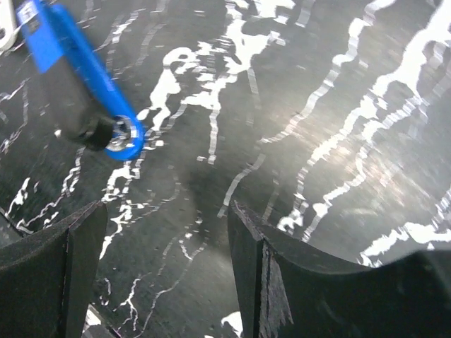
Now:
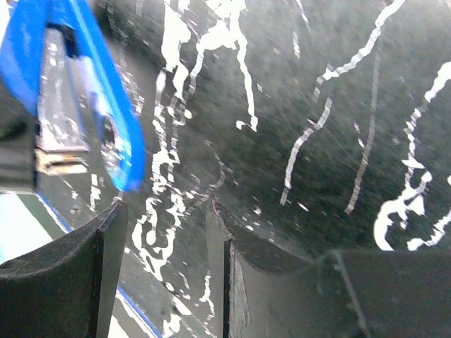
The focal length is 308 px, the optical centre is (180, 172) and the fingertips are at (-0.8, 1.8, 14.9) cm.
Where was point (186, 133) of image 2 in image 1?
[153, 157]
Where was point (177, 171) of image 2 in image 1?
[134, 185]
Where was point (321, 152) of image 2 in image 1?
[252, 184]
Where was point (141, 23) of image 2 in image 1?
[138, 70]
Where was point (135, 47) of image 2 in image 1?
[127, 84]
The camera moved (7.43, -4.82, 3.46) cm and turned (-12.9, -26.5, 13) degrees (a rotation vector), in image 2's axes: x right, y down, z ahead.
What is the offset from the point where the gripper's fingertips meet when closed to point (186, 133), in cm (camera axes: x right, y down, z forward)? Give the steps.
Match in image 1: (153, 157)
Lens distortion: small
Corrected for the turn = (153, 157) rotated by (12.9, 26.5, -13) degrees = (291, 71)
Shift in x = 291 - 186 = 105 px
Pixels from centre = 291 - 180 = 111 px
Depth = (focal length · move right - pixels from centre · move ahead) / shift = (308 · 7.43 - 111 · 3.46) / 105 = (2288.44 - 384.06) / 105 = 1904.38 / 105 = 18.1 cm
Right of the camera = (x - centre x) · depth / focal length = (186 - 180) · 18.1 / 308 = 0.4 cm
Down from the camera = (y - centre y) · depth / focal length = (133 - 172) · 18.1 / 308 = -2.3 cm
From the fingertips = (right, down, depth) - fingertips = (0.4, -2.3, 18.1) - (-0.8, 1.8, 14.9) = (1.2, -4.1, 3.2) cm
Between the fingers? no
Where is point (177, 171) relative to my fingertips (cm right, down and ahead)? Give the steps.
Match in image 1: (134, 185)
Lens distortion: small
Corrected for the turn = (134, 185) rotated by (12.9, 26.5, -13) degrees = (276, 107)
Shift in x = 276 - 177 = 99 px
Pixels from centre = 276 - 180 = 96 px
Depth = (focal length · move right - pixels from centre · move ahead) / shift = (308 · 7.43 - 96 · 3.46) / 99 = (2288.44 - 332.16) / 99 = 1956.28 / 99 = 19.8 cm
Right of the camera = (x - centre x) · depth / focal length = (177 - 180) · 19.8 / 308 = -0.2 cm
Down from the camera = (y - centre y) · depth / focal length = (171 - 172) · 19.8 / 308 = -0.1 cm
From the fingertips = (right, down, depth) - fingertips = (-0.2, -0.1, 19.8) - (-0.8, 1.8, 14.9) = (0.6, -1.9, 4.9) cm
Between the fingers? no
